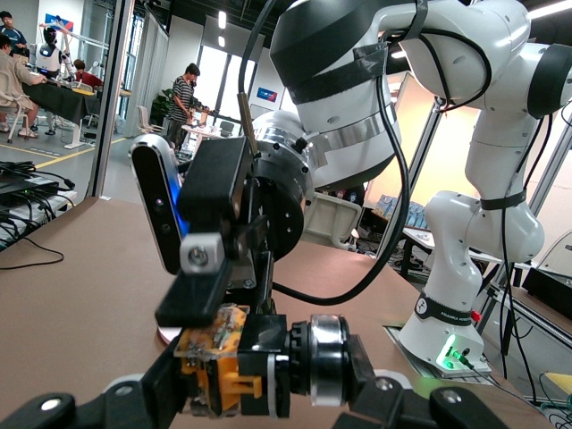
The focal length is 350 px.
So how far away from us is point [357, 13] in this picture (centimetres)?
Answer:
I'd say 30.2 cm.
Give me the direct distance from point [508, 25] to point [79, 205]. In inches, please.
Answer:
Somewhere around 49.2 in.
